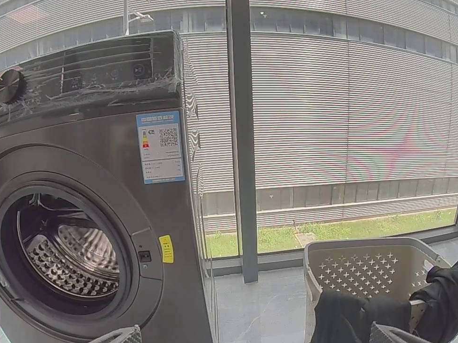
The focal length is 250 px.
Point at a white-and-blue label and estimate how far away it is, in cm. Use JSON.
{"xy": [158, 128], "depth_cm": 35.1}
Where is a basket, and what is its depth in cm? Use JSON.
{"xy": [378, 266], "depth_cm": 70.2}
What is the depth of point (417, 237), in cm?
128.9
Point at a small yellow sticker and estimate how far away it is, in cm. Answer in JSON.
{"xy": [164, 238], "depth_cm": 41.1}
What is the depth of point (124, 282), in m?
0.435
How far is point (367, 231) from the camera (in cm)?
128.1
